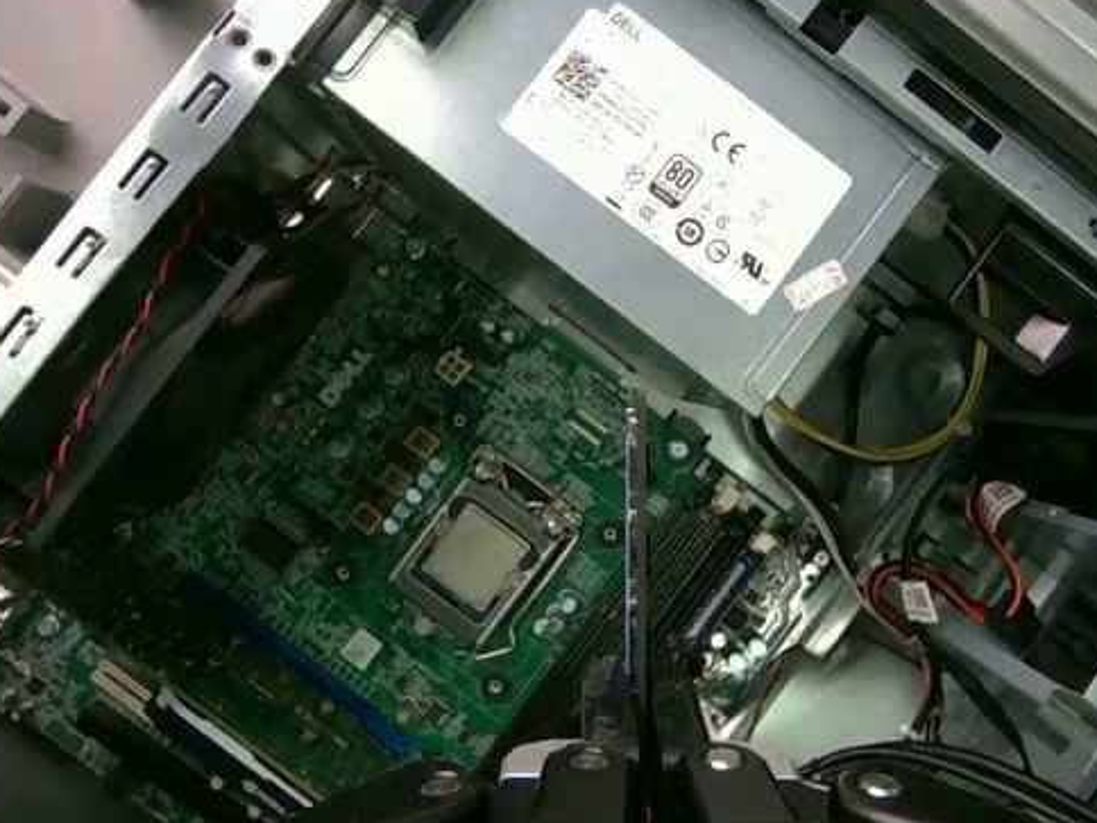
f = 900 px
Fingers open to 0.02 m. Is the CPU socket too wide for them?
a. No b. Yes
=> b
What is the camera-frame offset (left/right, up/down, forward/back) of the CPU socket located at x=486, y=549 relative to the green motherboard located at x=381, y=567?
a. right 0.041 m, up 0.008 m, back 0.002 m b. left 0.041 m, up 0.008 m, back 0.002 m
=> a
